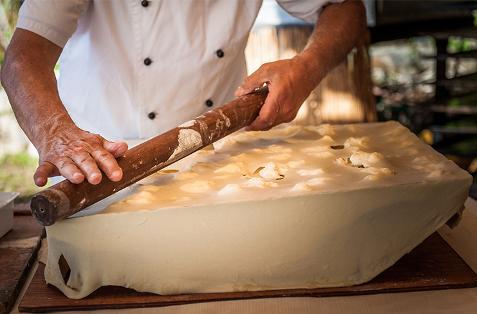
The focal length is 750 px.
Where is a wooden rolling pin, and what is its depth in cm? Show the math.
Pixel: (150, 157)
Endpoints: (34, 215), (268, 92)
Size in the image = √((268 - 34)² + (215 - 92)²) = 264 px
True size ≈ 33.0 cm
Distance from the camera = focal length · true size / size in the image = 750 · 33.0 / 264 = 93.8 cm
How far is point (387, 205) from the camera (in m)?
0.89
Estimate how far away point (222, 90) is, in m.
1.30
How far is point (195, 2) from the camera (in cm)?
120.0
